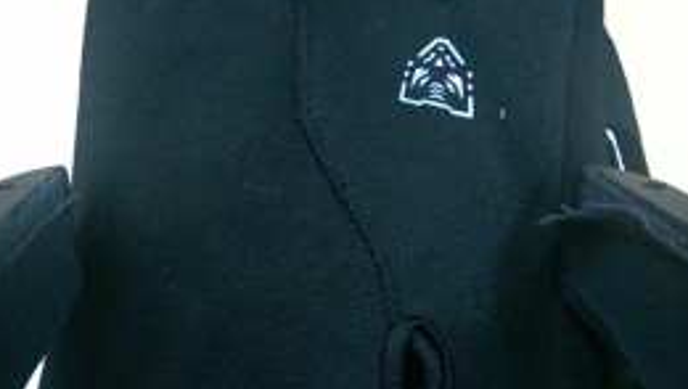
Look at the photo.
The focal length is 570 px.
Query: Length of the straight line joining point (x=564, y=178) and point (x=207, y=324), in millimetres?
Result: Roughly 63 millimetres in a straight line.
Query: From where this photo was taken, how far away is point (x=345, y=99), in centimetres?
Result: Close to 9.2 centimetres.
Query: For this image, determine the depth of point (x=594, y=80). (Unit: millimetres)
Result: Point (x=594, y=80) sits about 108 millimetres away.
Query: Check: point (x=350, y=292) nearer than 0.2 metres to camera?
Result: yes
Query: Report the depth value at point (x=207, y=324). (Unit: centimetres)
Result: 8.3 centimetres.
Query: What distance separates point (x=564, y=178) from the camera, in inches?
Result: Its depth is about 3.9 inches.
